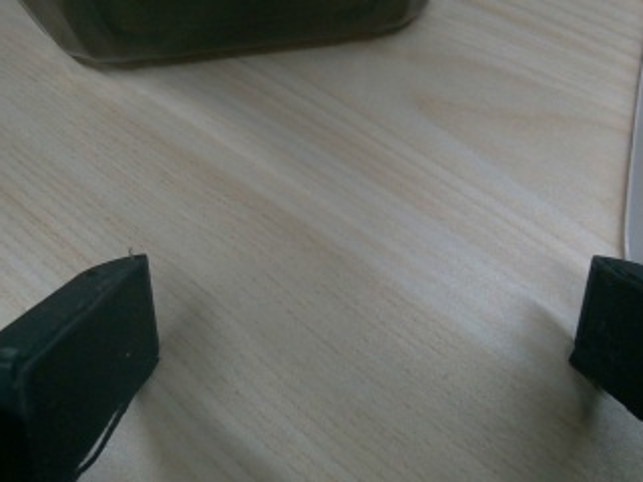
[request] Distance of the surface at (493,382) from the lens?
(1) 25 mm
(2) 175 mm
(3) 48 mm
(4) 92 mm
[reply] 4
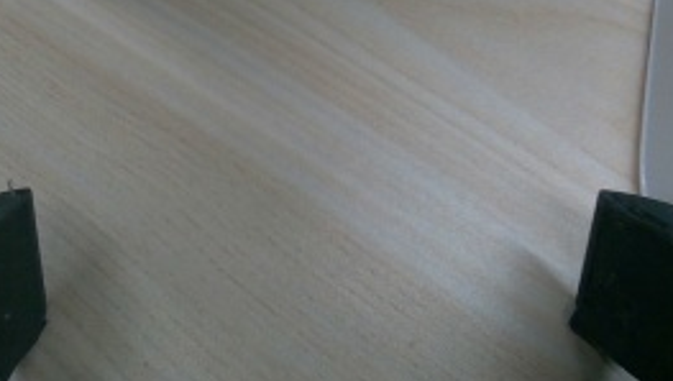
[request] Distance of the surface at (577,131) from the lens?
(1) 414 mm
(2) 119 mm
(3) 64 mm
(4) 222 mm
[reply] 2
